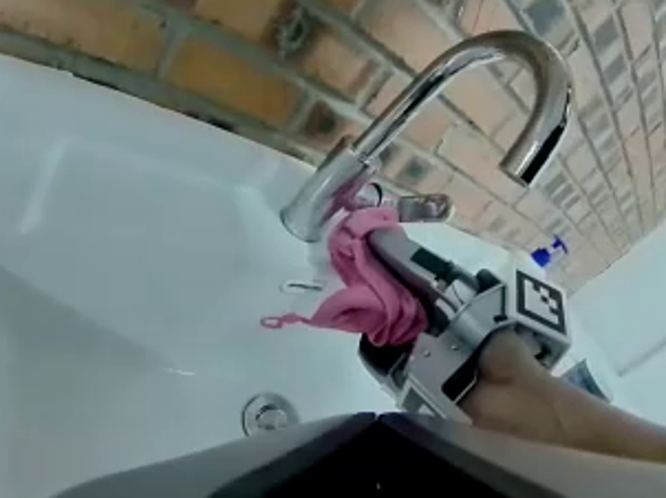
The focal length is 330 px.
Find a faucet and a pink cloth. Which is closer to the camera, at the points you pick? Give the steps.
Faucet: at (336, 186), depth ≈ 30.3 cm
Pink cloth: at (373, 305), depth ≈ 25.9 cm
Compare the depths: 25.9 < 30.3
Answer: pink cloth
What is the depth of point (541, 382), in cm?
20.5
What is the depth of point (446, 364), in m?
0.219
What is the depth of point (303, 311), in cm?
30.9
